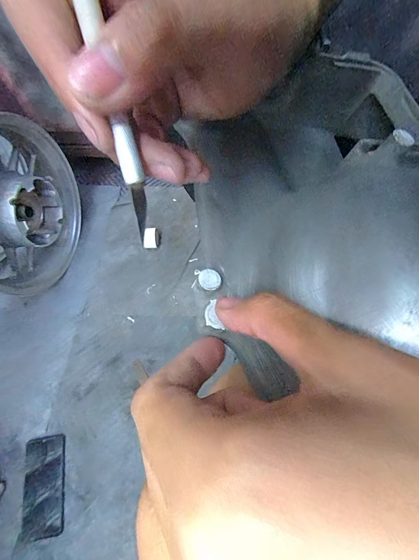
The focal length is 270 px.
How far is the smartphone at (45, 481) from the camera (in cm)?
53.9
